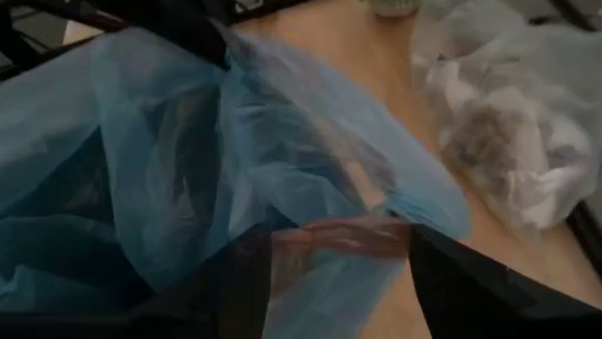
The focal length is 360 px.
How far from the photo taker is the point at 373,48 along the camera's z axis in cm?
55.6

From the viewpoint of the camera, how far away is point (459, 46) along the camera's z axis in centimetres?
45.7

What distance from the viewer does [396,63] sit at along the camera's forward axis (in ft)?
1.75

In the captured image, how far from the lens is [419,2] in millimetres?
511

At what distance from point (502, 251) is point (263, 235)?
0.39 meters

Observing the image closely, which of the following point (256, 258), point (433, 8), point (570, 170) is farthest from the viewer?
point (433, 8)

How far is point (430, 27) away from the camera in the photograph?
0.49 m

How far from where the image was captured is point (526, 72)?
1.270 feet

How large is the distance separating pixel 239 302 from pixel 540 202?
39.0 cm

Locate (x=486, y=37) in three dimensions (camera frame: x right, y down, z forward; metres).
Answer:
(0.233, -0.165, 0.440)

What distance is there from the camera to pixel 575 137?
1.195 feet

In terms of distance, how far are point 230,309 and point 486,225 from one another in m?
0.42

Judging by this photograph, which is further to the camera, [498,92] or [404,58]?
[404,58]

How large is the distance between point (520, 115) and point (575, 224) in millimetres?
147

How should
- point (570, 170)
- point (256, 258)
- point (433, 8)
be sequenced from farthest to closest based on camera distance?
point (433, 8)
point (570, 170)
point (256, 258)

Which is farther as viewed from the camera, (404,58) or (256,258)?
(404,58)

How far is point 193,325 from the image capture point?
0.05 metres

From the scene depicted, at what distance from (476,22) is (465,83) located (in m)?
0.11

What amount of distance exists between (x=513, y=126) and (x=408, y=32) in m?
0.26

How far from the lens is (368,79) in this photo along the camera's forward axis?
52.8 cm

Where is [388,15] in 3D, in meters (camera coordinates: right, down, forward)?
(0.137, -0.240, 0.551)

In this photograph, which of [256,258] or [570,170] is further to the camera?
[570,170]

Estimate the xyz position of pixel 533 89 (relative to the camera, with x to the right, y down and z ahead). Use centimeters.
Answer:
(25.2, -8.7, 37.7)
